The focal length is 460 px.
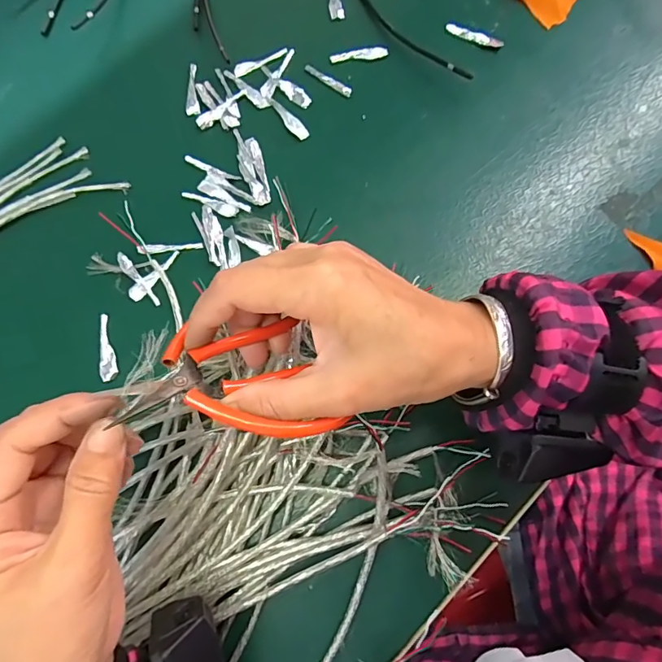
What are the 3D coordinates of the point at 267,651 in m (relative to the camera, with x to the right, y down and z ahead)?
(-0.037, 0.189, 0.274)

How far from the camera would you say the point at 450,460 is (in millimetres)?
293

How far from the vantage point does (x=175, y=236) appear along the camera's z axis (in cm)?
33.6

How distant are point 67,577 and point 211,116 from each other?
1.033 ft

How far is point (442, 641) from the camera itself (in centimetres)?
42.7

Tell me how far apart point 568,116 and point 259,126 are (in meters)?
0.24

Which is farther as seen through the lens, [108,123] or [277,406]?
[108,123]

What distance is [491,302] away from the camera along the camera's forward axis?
22.4 cm

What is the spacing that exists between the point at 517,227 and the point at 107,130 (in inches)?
12.53

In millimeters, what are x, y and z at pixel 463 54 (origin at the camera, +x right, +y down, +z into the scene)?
(106, -221, 370)

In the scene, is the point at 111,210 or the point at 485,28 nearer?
the point at 111,210

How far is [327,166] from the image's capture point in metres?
0.35

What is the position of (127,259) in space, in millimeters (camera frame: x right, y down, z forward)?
(-144, -51, 327)

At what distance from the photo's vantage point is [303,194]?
0.34 metres

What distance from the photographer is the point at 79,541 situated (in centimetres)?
18.1

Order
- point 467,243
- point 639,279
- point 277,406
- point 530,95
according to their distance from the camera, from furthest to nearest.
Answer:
point 530,95, point 467,243, point 639,279, point 277,406

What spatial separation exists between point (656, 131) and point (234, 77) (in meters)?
0.32

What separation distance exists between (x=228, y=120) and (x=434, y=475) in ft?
0.98

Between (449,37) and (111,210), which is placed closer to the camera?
(111,210)

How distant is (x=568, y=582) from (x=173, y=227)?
41.6 cm

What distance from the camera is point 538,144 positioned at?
13.73 inches

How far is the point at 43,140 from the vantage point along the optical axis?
35.7 centimetres

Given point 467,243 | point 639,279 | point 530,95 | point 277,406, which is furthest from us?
point 530,95
